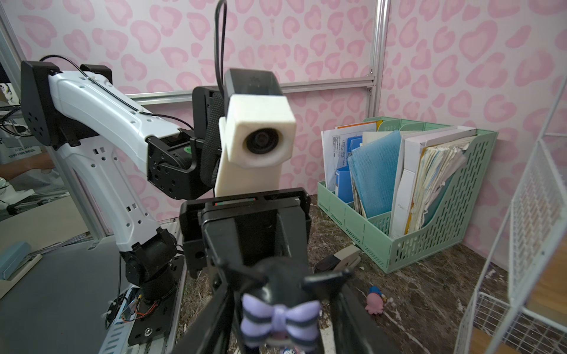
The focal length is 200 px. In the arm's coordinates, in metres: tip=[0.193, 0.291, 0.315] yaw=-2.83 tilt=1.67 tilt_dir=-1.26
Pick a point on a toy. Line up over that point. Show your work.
Toy: at (281, 306)
Where the gripper would land: (282, 290)
Error right in the image ~ 0.000 m
Error up in the image ~ -0.017 m
Image right, in the arm's axes = (cos(yaw), sin(yaw)) = (cos(-2.83), sin(-2.83)) = (-0.952, -0.307)
Image up, in the arm's axes = (-sin(yaw), cos(yaw)) = (0.307, -0.952)
Move = error right * image right + error up * image up = 0.000 * (-0.952, -0.307) + (-0.017) * (0.307, -0.952) = (-0.005, 0.016) m
New position = tip + move = (0.193, 0.291) + (-0.005, 0.016) = (0.188, 0.307) m
Distance to move = sqrt((-0.005)**2 + 0.016**2) = 0.017 m
Already lined up (within 0.02 m)? 0.017 < 0.02, so yes
